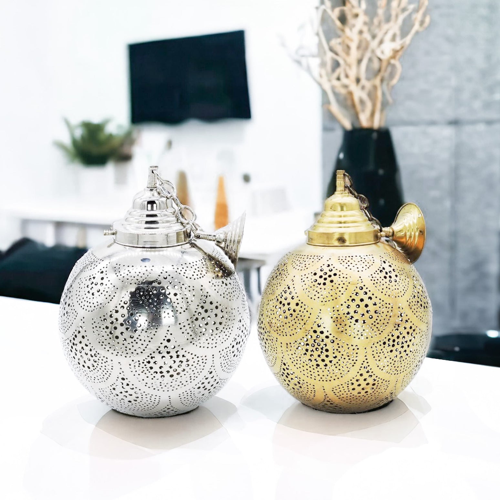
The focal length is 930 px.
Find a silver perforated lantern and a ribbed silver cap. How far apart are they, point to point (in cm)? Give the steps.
Silver perforated lantern: at (157, 309), depth ~ 93.9 cm
Ribbed silver cap: at (150, 221), depth ~ 98.1 cm
Gap in the image plane ~ 9.1 cm
Depth gap = 98.1 - 93.9 = 4.2 cm
Total distance = sqrt(gap in the image plane**2 + depth gap**2) = sqrt(9.1**2 + 4.2**2) = 10.0 cm
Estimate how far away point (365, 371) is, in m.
0.963
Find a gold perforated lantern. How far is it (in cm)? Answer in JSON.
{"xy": [348, 308], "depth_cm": 94.7}
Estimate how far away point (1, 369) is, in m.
1.221
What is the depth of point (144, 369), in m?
0.945
